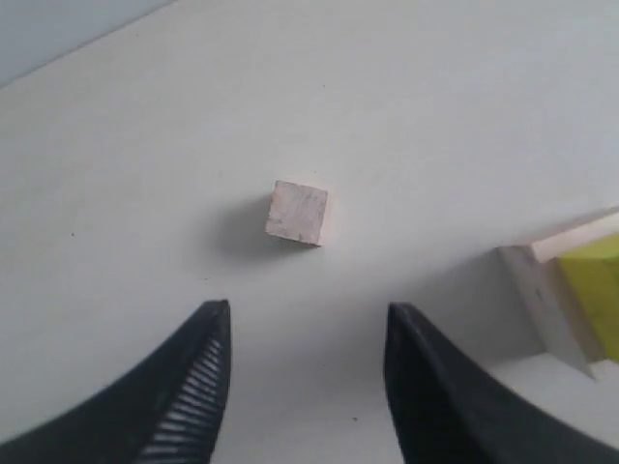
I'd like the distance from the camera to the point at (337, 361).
352 millimeters

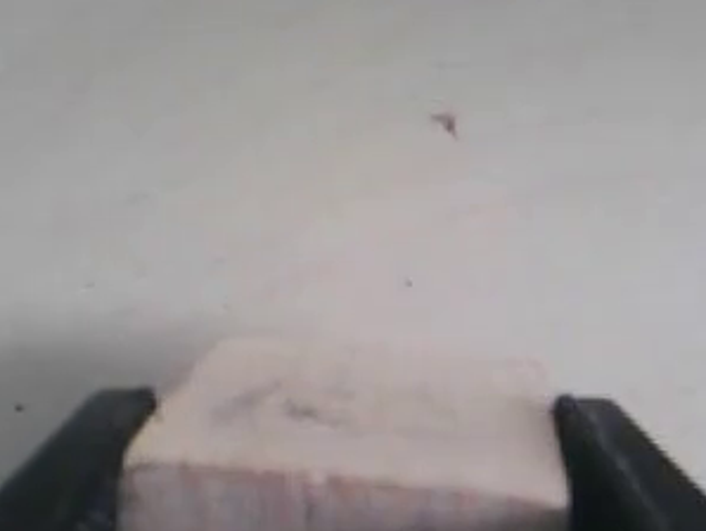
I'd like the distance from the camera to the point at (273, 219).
149 millimeters

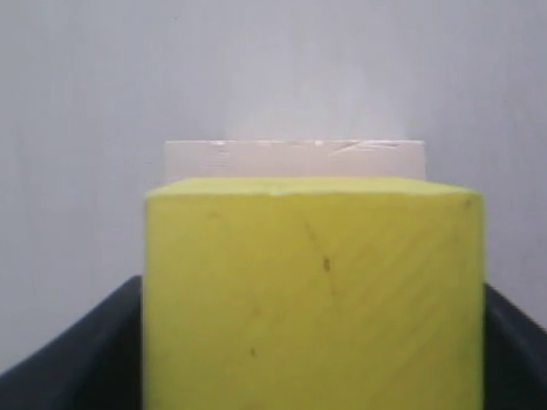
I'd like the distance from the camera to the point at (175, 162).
180 millimeters

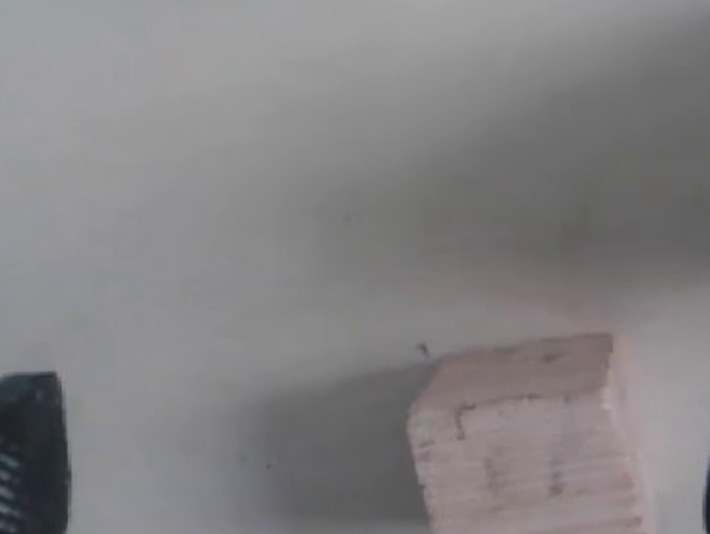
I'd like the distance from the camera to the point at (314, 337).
288 millimeters

